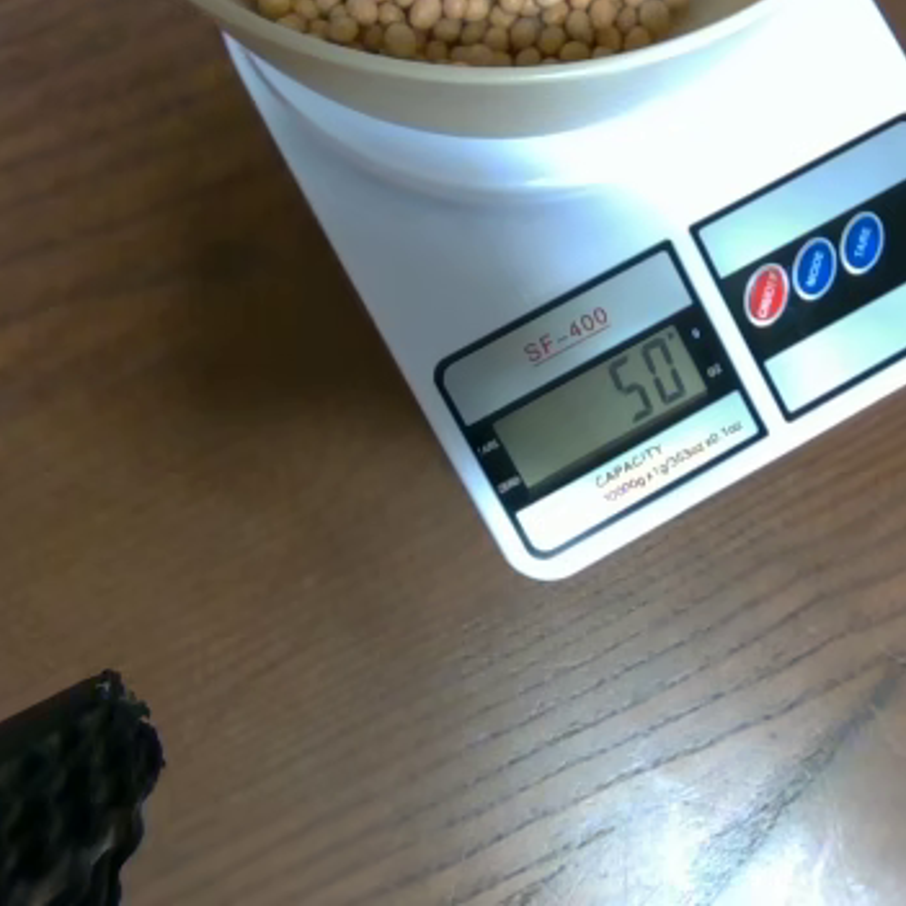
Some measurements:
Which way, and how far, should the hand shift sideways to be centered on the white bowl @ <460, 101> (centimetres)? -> left: 1.4 centimetres
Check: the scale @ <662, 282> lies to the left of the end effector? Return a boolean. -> false
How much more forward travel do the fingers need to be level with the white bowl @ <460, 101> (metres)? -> 0.079 metres
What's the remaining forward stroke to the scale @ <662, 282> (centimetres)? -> 13.8 centimetres
